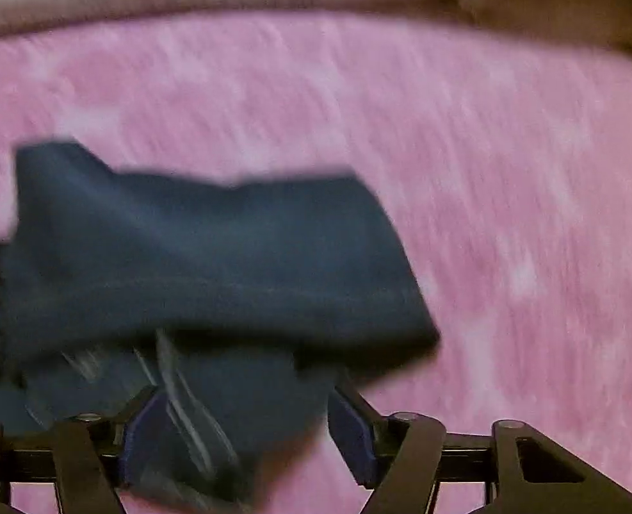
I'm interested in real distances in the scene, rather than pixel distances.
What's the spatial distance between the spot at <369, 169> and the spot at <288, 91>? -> about 13.4 centimetres
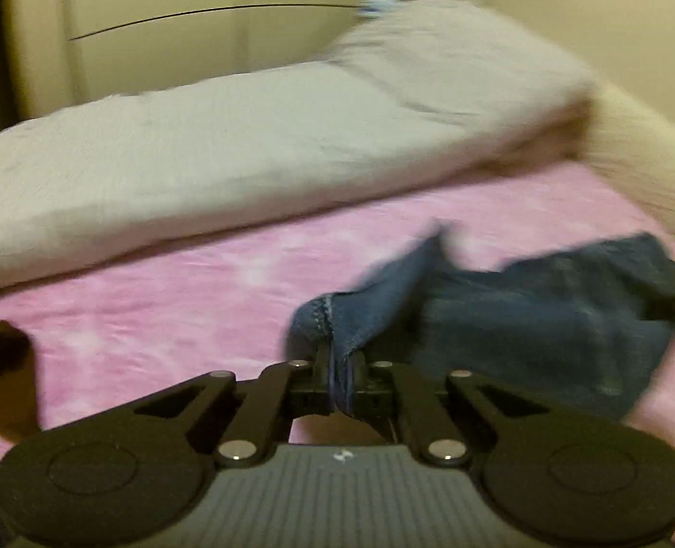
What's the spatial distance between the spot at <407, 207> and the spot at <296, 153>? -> about 20.5 centimetres
